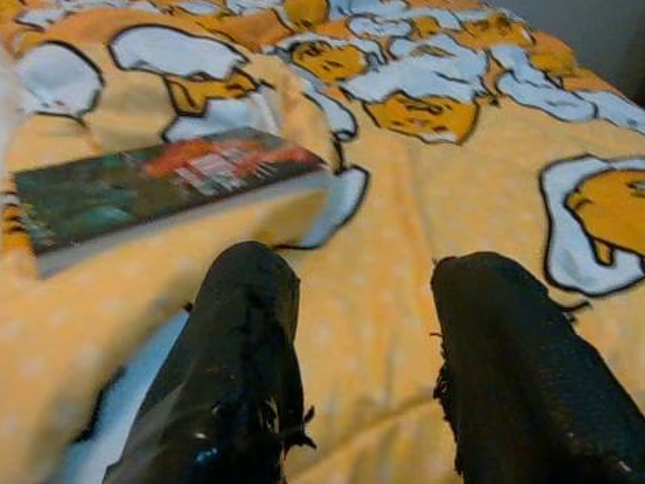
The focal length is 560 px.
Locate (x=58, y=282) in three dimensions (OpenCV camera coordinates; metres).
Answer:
(-0.147, 0.022, 0.309)

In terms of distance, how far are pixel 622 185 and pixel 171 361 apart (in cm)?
51.0

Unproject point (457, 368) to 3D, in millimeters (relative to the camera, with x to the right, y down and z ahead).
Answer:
(21, 20, 90)

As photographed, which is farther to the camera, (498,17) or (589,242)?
(498,17)

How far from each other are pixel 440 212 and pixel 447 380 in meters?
0.354

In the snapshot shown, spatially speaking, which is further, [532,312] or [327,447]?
[327,447]

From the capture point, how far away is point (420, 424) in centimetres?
31.7

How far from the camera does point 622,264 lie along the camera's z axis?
0.406 metres

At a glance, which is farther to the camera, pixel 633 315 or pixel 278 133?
pixel 278 133

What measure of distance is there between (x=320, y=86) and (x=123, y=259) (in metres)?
0.400

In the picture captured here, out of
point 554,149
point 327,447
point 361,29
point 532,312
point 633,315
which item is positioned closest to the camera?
point 532,312

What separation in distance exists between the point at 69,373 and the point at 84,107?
27.9 cm

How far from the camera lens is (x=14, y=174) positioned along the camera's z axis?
419 mm

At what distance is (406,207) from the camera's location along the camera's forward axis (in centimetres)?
44.4

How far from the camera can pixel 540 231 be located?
42.8 cm

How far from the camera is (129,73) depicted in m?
0.489

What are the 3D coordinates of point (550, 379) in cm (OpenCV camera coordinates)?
(2.7, 1.6, 6.6)

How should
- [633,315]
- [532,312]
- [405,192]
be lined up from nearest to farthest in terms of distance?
1. [532,312]
2. [633,315]
3. [405,192]

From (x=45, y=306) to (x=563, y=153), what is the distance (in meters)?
0.461

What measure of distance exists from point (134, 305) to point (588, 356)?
0.836ft

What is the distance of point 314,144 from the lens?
436 mm

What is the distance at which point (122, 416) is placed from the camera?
0.278 m

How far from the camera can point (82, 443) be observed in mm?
269
